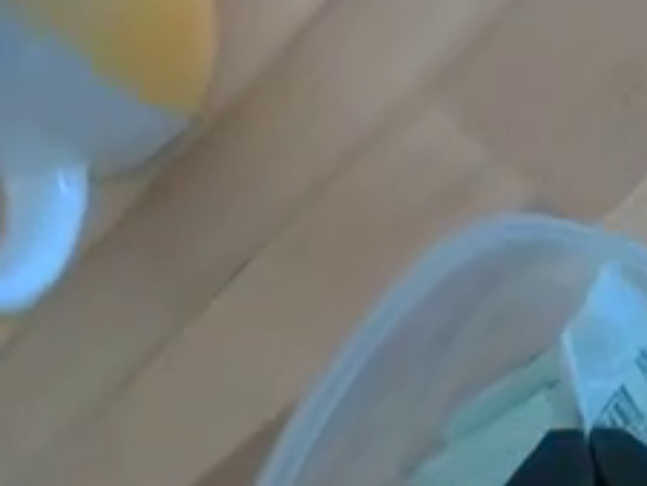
Check: the surface at 412,219 nearer than 45 cm to camera?
Answer:
Yes.
Please determine whether the surface at 50,271 is closer to the camera than the surface at 406,30.
Answer:
Yes.
What distance separates the surface at 458,464 from the surface at 406,30?
Answer:
Roughly 9.4 cm.
For this image, is the surface at 231,136 less than 27 cm away from the camera?
Answer:
Yes.
Quick one: depth of the surface at 185,458?
Answer:
Roughly 19.7 cm.
Give me the range from the camera to the surface at 352,35.
Answer:
Roughly 21.0 cm.
